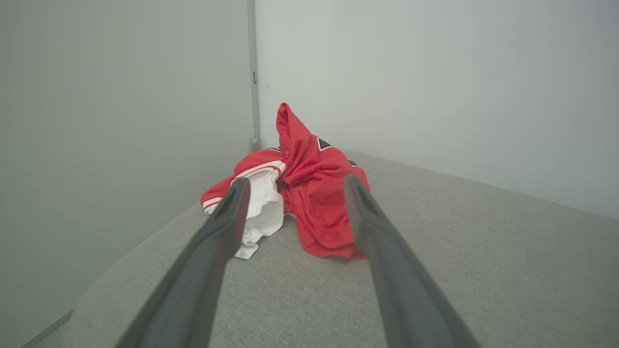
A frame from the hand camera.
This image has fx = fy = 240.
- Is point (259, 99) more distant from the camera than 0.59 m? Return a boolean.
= True
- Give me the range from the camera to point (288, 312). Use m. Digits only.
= 0.210
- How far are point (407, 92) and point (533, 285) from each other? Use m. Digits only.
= 0.485
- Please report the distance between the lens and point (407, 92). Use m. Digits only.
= 0.597
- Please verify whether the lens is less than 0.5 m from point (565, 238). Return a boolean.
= True
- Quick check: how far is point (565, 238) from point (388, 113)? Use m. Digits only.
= 0.440
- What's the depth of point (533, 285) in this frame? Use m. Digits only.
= 0.226
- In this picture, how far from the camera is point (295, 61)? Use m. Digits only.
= 0.692
